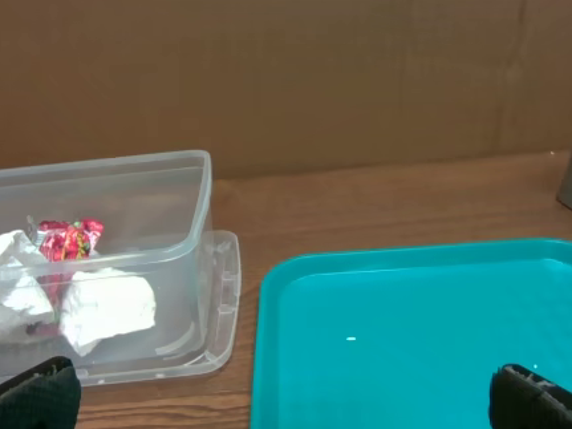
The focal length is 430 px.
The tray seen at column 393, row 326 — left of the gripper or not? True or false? False
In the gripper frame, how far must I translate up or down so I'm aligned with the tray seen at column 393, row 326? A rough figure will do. Down: 14 centimetres
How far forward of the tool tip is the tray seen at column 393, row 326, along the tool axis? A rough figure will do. 20 centimetres
